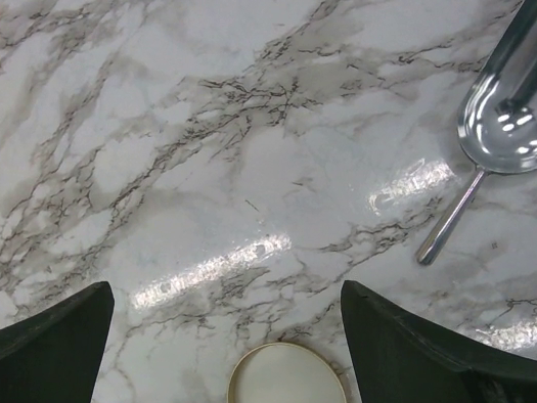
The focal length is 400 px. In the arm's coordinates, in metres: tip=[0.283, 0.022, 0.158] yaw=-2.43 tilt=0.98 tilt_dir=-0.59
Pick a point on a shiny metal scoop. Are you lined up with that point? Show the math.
Shiny metal scoop: pixel (511, 115)
Going straight down, the gripper lands at: (307, 275)
Gap right in the picture ≈ 0.122 m
Gap up in the picture ≈ 0.091 m
Picture right, in the arm's axes = (cos(yaw), sin(yaw)) = (cos(-2.43), sin(-2.43)) = (-0.757, -0.653)
Picture up, in the arm's axes = (-sin(yaw), cos(yaw)) = (0.653, -0.757)
Move = gap right × picture right + gap up × picture up = 0.122 × (-0.757, -0.653) + 0.091 × (0.653, -0.757) = (-0.033, -0.149) m
Target = tip + move = (0.283, 0.022) + (-0.033, -0.149) = (0.250, -0.127) m
Distance to move = √((-0.033)² + (-0.149)²) = 0.153 m
Lined up (within 0.02 m)? 0.153 ≥ 0.02, so no
